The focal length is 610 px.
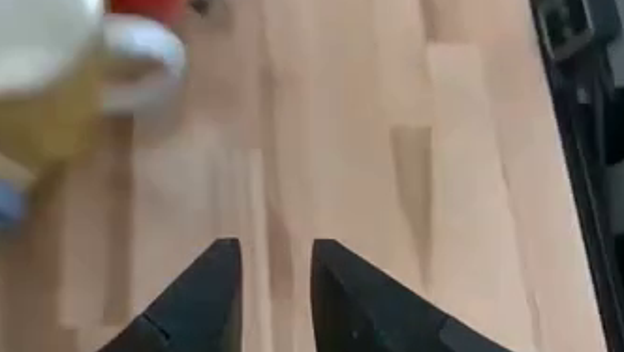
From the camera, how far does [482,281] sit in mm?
434

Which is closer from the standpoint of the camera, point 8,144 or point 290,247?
point 8,144

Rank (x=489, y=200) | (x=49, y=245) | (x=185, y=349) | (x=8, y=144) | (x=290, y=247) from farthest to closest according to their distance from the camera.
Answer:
(x=489, y=200)
(x=290, y=247)
(x=49, y=245)
(x=8, y=144)
(x=185, y=349)

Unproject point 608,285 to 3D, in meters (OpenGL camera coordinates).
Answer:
(0.204, -0.076, -0.457)

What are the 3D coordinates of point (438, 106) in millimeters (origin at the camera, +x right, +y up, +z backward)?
(93, 52, -469)

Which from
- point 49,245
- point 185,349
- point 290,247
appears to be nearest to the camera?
point 185,349

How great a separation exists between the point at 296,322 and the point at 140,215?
4.81 inches

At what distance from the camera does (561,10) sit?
486mm

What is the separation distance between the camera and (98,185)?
15.26 inches

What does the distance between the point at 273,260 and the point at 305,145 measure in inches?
3.35

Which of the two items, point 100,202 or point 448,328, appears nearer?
point 448,328

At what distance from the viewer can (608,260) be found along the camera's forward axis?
0.463 m

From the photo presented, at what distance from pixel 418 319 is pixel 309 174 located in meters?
0.352

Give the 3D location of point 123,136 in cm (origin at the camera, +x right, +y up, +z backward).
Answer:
(-12.9, 2.7, -40.2)

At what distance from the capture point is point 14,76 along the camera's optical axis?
0.249 m

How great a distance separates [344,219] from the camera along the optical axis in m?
0.424

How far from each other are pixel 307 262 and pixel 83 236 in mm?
147

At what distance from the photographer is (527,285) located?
442 mm

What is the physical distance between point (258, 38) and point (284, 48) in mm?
21

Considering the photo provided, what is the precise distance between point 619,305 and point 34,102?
40.9cm

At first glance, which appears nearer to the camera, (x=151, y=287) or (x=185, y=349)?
(x=185, y=349)

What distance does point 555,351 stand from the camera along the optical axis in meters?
0.432

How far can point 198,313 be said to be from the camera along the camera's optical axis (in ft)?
0.243
